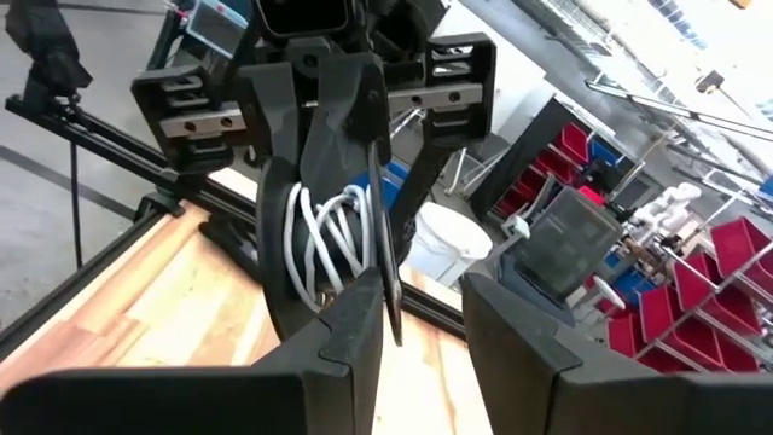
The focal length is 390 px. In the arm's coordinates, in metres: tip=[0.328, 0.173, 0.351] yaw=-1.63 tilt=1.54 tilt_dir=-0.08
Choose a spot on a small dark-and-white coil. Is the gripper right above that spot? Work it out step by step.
Small dark-and-white coil: pixel (326, 236)
Where the gripper would land: below the picture
Gap right in the picture ≈ -0.030 m
Gap up in the picture ≈ 0.026 m
Picture right, in the arm's axes = (cos(yaw), sin(yaw)) = (cos(-1.63), sin(-1.63)) = (-0.059, -0.998)
Picture up, in the arm's axes = (-sin(yaw), cos(yaw)) = (0.998, -0.059)
Move = gap right × picture right + gap up × picture up = -0.030 × (-0.059, -0.998) + 0.026 × (0.998, -0.059) = (0.028, 0.028) m
Goal = tip + move = (0.328, 0.173) + (0.028, 0.028) = (0.356, 0.201) m
Distance to move = √(0.028² + 0.028²) = 0.040 m
Lined up (within 0.02 m)? 0.040 ≥ 0.02, so no
